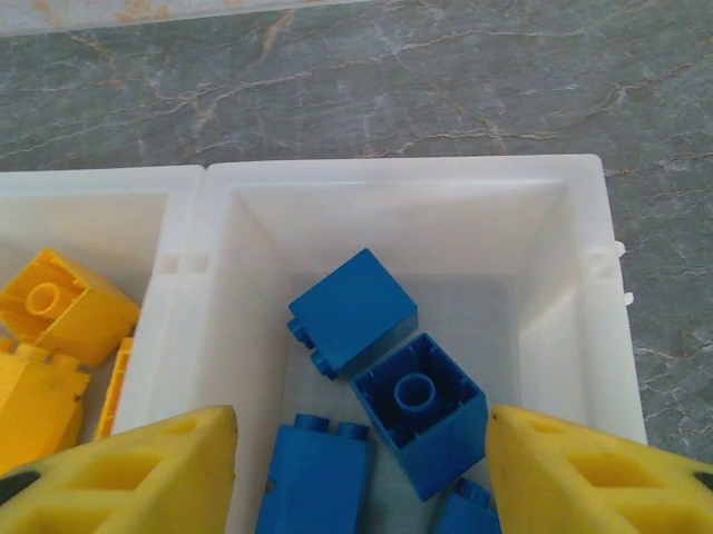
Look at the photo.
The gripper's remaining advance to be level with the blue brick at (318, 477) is 0.028 metres.
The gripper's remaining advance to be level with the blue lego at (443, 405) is 0.041 metres.
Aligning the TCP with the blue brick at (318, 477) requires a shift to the left.
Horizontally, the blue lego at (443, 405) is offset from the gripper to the right.
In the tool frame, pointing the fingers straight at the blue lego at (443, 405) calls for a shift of 0.027 metres to the right and 0.034 metres down.
